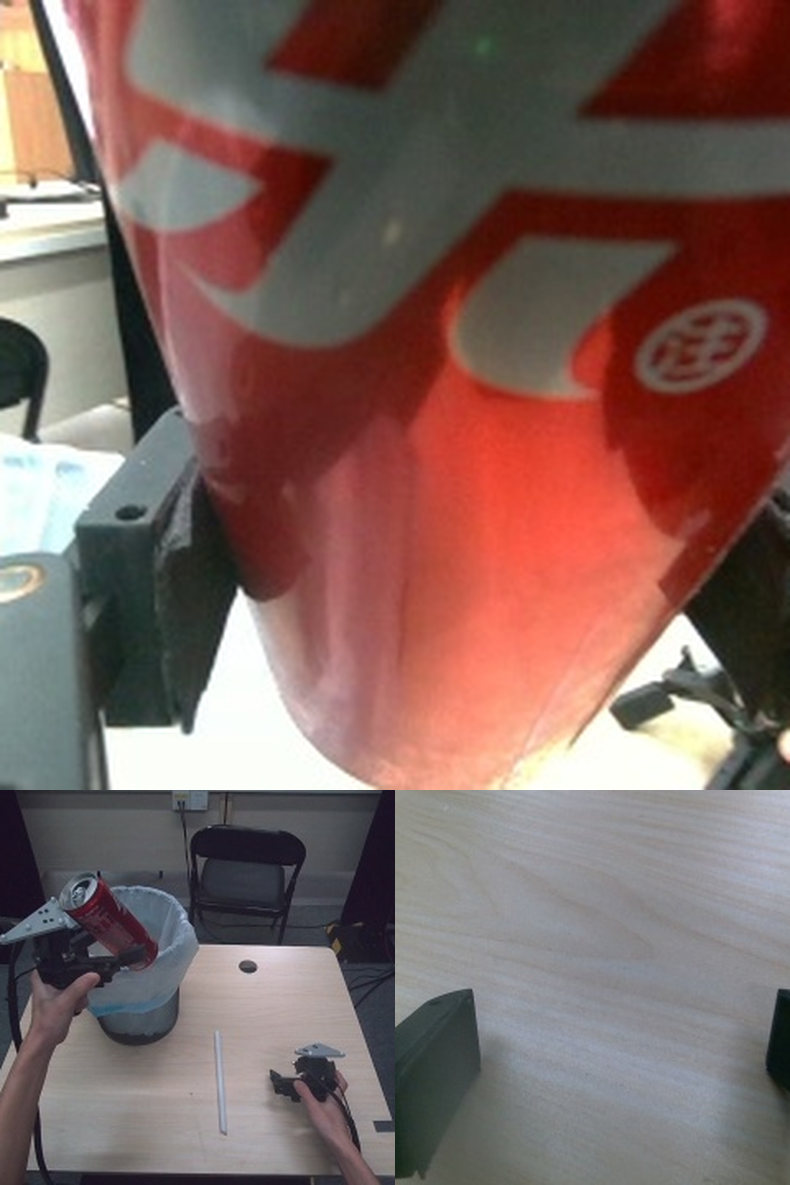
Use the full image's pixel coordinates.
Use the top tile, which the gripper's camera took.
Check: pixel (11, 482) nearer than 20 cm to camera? no
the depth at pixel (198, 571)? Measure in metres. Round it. That's 0.08 m.
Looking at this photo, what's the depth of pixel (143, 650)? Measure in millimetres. I'd estimate 72 mm.
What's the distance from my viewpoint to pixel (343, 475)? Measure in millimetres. That's 56 mm.
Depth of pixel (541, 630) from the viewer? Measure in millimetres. It's roughly 67 mm from the lens.
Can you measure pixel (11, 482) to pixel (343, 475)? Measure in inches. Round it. It comes to 10 in.
